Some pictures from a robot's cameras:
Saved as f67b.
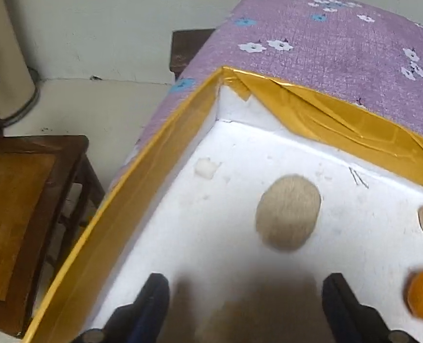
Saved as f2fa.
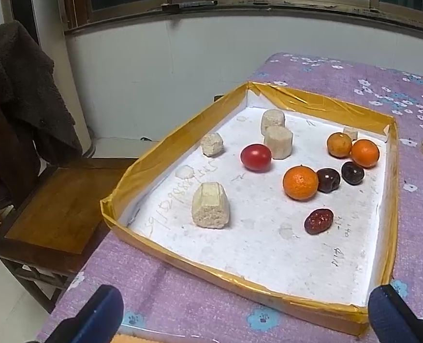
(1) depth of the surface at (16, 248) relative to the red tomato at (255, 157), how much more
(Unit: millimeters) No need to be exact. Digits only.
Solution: 328
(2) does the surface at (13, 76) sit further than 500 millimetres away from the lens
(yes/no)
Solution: yes
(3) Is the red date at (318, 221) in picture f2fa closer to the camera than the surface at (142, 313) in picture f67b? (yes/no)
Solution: no
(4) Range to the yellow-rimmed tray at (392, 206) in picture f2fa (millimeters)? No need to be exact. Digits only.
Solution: 221
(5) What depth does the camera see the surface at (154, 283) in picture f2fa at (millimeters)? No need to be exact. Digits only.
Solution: 219
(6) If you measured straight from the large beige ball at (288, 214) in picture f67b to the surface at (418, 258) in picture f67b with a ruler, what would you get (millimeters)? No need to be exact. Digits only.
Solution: 98
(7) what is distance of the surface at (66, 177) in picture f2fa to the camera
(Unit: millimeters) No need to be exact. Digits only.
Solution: 872
